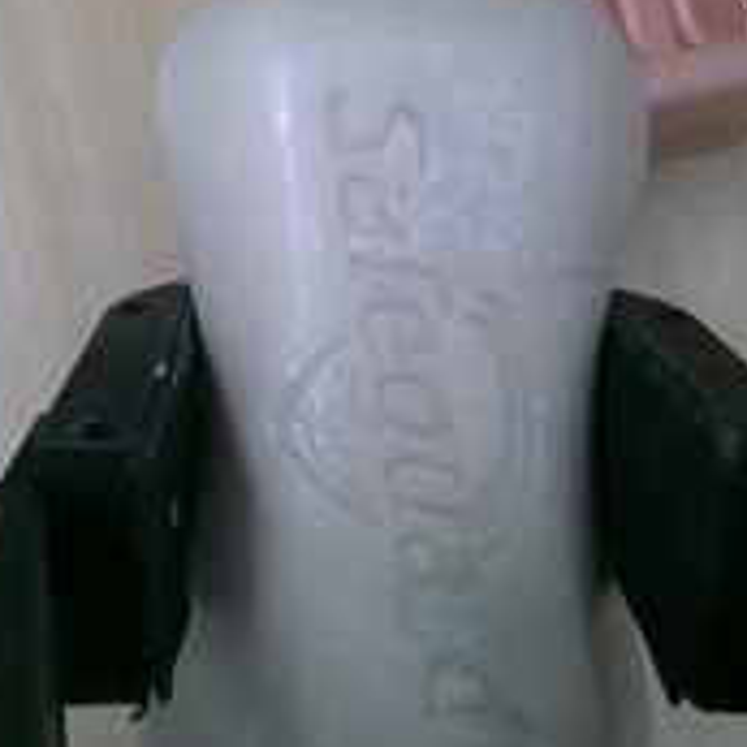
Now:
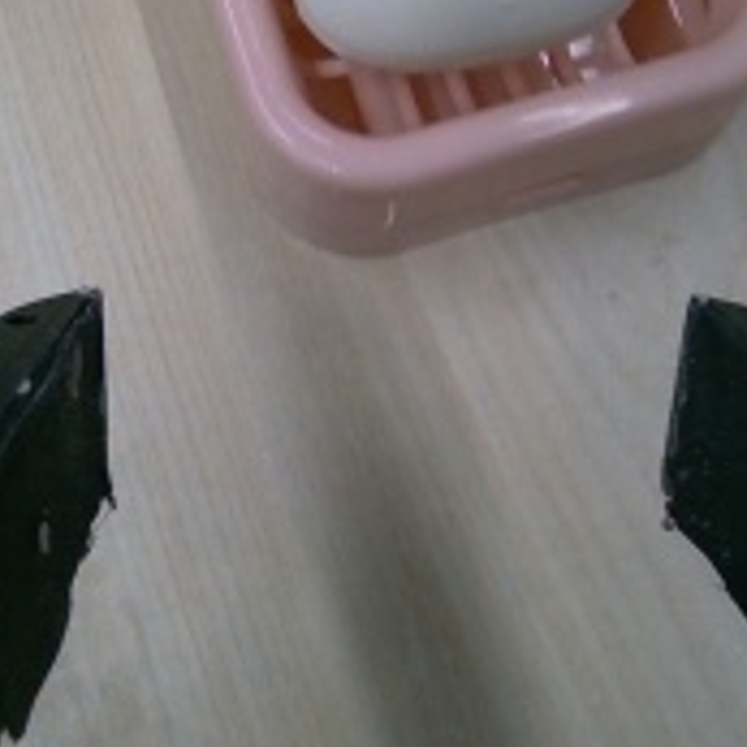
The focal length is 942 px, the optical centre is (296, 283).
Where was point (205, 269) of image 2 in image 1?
hidden
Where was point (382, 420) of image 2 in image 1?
hidden
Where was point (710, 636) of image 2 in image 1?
hidden
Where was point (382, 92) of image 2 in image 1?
hidden
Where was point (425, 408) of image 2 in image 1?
hidden
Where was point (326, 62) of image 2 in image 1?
hidden
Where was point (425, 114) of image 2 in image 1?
hidden
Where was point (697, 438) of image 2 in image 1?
on the gripper
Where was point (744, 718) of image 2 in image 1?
out of view
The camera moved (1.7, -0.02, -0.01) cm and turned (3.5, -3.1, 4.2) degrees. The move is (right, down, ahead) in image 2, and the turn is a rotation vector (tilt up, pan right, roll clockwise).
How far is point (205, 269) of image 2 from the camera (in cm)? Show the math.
Match in image 1: hidden, so can't triangulate
Estimated depth ≈ 16.2 cm
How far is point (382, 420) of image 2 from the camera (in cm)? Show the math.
Match in image 1: hidden, so can't triangulate
Estimated depth ≈ 15.6 cm
